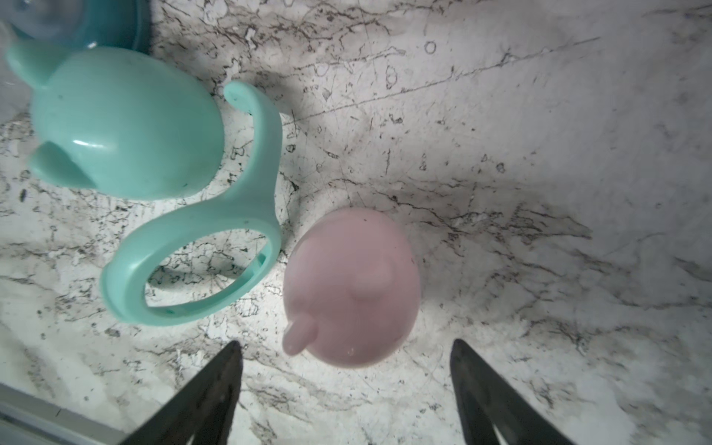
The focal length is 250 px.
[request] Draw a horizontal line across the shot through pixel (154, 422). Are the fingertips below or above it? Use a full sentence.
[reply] The fingertips appear above pixel (154, 422) in the shot.
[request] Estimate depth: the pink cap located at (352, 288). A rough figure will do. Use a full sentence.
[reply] The pink cap located at (352, 288) has a depth from the camera of 9 centimetres.
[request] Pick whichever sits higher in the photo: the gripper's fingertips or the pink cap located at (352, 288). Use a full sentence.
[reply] In the photo, the pink cap located at (352, 288) appears higher than the gripper's fingertips.
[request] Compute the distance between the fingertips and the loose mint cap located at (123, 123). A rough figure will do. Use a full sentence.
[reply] The loose mint cap located at (123, 123) lies roughly 12 centimetres from the fingertips.
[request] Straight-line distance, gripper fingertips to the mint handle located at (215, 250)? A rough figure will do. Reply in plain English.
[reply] Distance from the fingertips to the mint handle located at (215, 250): 10 centimetres.
